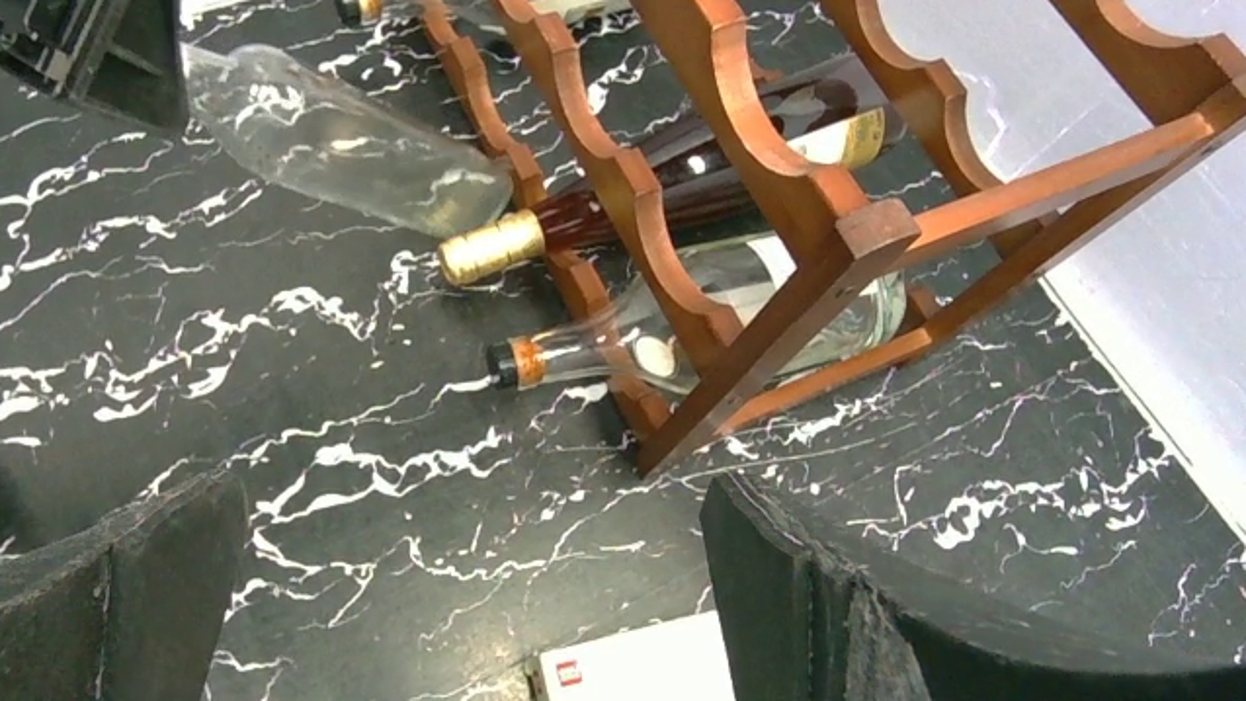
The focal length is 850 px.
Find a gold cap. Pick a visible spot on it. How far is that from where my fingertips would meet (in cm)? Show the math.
Where the fingertips would meet: at (476, 490), depth ~ 14.9 cm
Gold cap: at (481, 252), depth ~ 52.1 cm
Forward = object depth - fingertip depth = 52.1 - 14.9 = 37.2 cm
Right of the fingertips ~ -1.7 cm
Down from the fingertips ~ -10.2 cm
Straight-line distance = sqrt(forward**2 + right**2 + down**2) = sqrt(37.2**2 + (-1.7)**2 + (-10.2)**2) = 38.6 cm
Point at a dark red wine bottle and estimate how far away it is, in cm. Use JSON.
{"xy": [838, 125], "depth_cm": 54.2}
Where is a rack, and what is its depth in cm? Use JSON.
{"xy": [1190, 79], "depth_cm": 35.9}
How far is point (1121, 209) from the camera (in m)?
0.412
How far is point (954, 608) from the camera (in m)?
0.085
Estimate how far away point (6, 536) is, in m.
0.462
